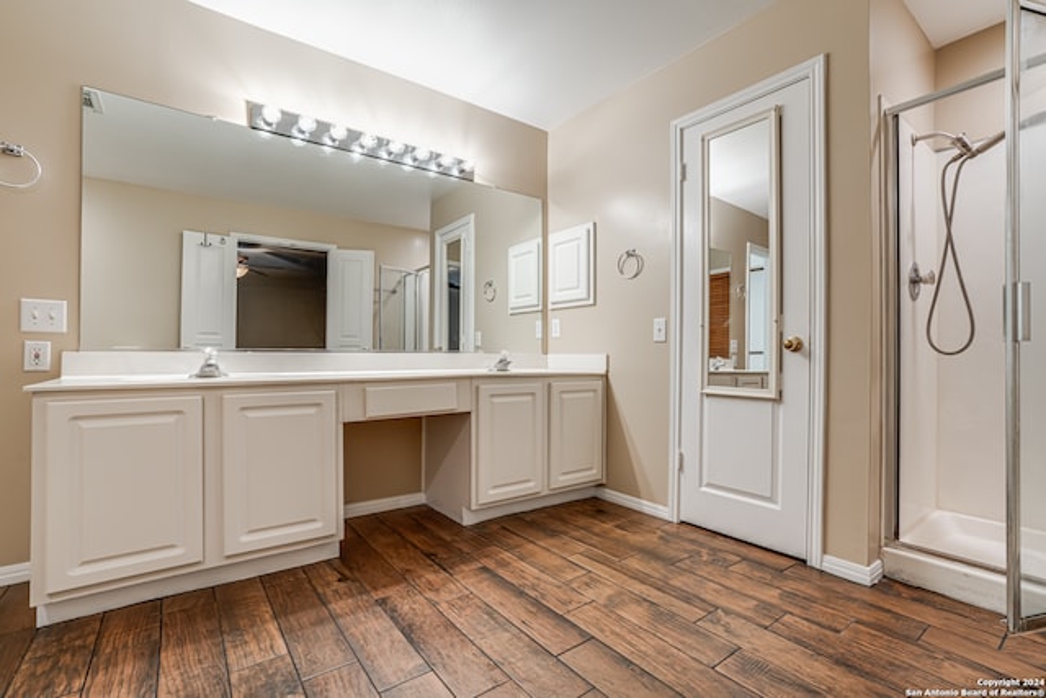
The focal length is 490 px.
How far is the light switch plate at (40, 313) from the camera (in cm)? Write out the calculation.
Edge pixels: (19, 315), (67, 315)
True span ≈ 18.4 cm
Span in pixels = 67 − 19 = 48 px
Depth = focal length × true span / span in pixels = 490 × 18.4 / 48 = 187.8 cm
